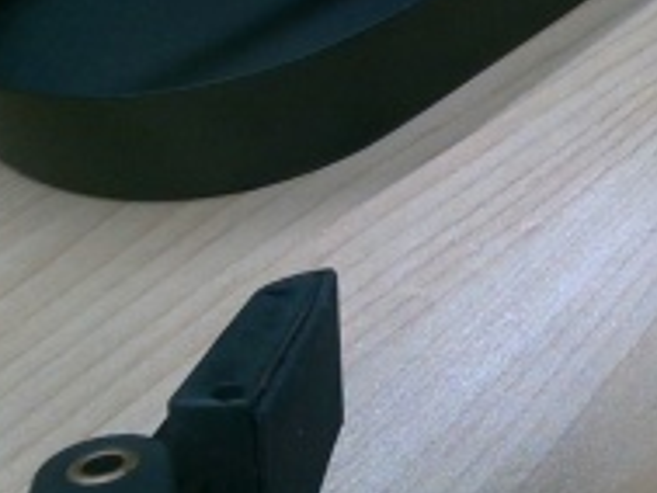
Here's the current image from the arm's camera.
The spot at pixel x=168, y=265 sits 17 centimeters from the camera.
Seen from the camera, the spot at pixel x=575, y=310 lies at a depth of 14 centimeters.
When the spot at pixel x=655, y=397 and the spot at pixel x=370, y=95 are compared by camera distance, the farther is the spot at pixel x=370, y=95.
